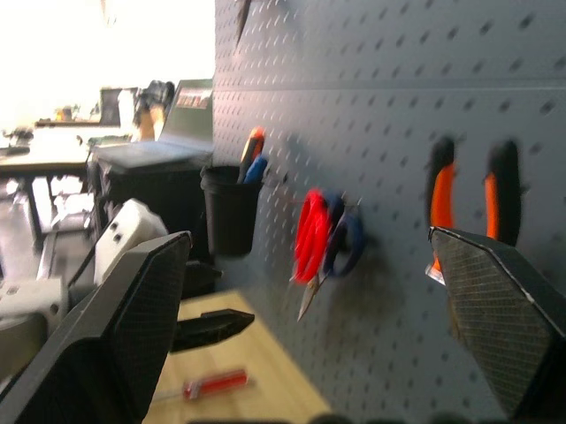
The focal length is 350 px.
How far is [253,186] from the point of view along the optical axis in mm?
439

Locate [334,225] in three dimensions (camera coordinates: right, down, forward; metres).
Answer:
(0.052, 0.013, 0.326)

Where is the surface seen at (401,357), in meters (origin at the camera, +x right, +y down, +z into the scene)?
(0.110, 0.130, 0.310)

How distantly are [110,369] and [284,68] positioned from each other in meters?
0.439

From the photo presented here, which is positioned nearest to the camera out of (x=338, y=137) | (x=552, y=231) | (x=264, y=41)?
(x=552, y=231)

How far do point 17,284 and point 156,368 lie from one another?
23.6 cm

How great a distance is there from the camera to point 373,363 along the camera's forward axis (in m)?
0.344

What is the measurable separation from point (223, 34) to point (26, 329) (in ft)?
1.876

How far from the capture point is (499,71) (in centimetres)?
21.6

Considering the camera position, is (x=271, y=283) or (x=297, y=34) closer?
(x=297, y=34)

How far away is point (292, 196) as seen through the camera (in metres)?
0.457

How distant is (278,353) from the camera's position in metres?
0.523

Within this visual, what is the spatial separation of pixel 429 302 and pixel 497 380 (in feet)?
0.713

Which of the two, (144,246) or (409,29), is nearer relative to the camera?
(144,246)

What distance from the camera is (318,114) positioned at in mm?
386

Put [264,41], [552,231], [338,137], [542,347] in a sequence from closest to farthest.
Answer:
1. [542,347]
2. [552,231]
3. [338,137]
4. [264,41]

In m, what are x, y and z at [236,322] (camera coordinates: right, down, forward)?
(-0.034, 0.090, 0.283)

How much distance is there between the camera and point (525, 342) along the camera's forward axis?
0.066 meters

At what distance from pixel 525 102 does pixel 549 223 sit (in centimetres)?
7.3

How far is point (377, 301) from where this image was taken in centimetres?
32.9

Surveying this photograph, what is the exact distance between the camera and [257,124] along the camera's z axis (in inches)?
20.99

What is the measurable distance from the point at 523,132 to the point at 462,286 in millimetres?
168

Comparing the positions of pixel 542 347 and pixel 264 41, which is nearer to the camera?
pixel 542 347
